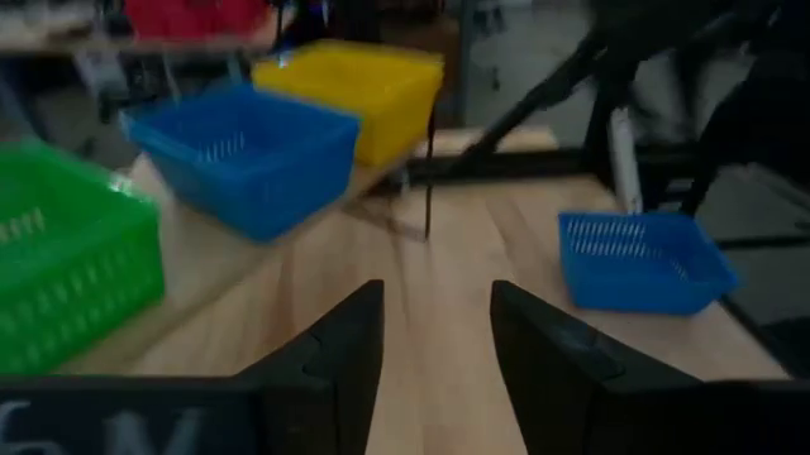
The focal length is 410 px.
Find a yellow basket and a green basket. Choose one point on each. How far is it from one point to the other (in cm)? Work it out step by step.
Yellow basket: pixel (367, 80), depth ≈ 44.2 cm
Green basket: pixel (80, 244), depth ≈ 18.4 cm
Gap in the image plane ≈ 19.9 cm
Depth gap = 44.2 − 18.4 = 25.8 cm
Total distance = √(gap in the image plane² + depth gap²) = √(19.9² + 25.8²) = 32.6 cm
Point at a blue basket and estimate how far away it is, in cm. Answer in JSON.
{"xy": [646, 266], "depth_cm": 48.1}
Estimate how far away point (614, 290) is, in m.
0.40
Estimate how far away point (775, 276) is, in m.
1.68
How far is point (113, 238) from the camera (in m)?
0.20
